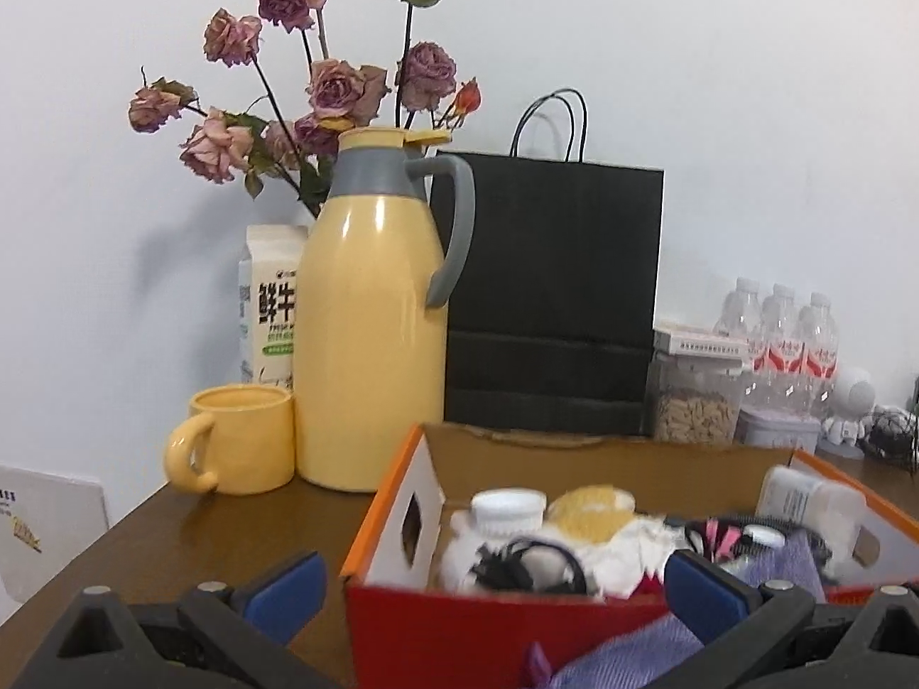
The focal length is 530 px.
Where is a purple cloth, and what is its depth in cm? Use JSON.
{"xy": [642, 660], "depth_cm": 19.0}
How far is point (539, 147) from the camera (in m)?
0.611
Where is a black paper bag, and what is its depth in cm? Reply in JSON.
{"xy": [550, 290], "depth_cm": 55.6}
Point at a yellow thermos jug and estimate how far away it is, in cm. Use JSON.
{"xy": [376, 319], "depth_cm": 41.0}
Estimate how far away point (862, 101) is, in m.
0.580
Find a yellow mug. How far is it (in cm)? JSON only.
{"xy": [237, 440], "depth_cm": 40.0}
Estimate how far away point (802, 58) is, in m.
0.567
